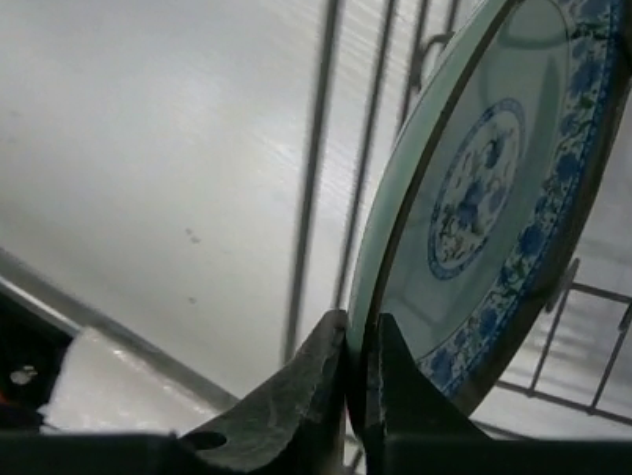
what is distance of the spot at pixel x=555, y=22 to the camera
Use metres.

around 0.161 m

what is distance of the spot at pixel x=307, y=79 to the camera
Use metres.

around 0.288 m

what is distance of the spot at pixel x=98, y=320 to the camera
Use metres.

around 0.394 m

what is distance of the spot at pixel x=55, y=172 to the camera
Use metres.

around 0.360 m

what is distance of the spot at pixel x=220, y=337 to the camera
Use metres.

around 0.365 m

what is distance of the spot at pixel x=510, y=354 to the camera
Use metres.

around 0.218 m

